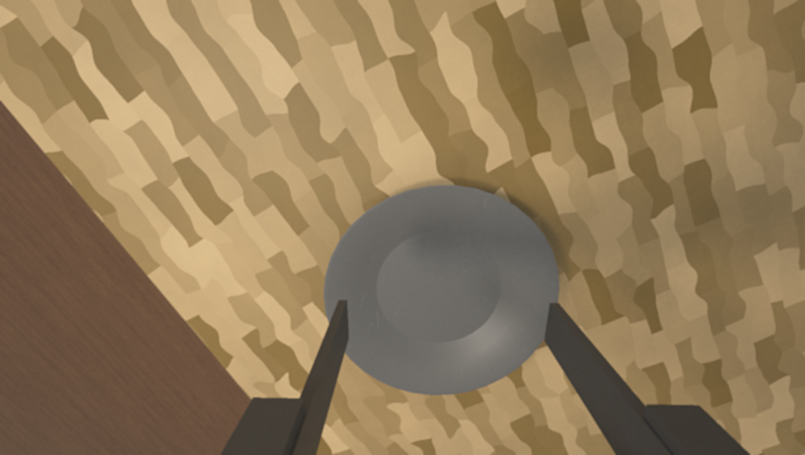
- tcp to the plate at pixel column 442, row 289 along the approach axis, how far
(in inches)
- Around 4.4 inches forward.
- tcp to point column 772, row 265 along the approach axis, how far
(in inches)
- Around 4.7 inches forward.
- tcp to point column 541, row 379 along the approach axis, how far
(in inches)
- Around 4.6 inches forward.
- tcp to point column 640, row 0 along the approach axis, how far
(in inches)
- Around 4.6 inches forward.
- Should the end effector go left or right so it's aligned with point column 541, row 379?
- I'm going with right.
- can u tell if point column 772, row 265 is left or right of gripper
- Point column 772, row 265? right.
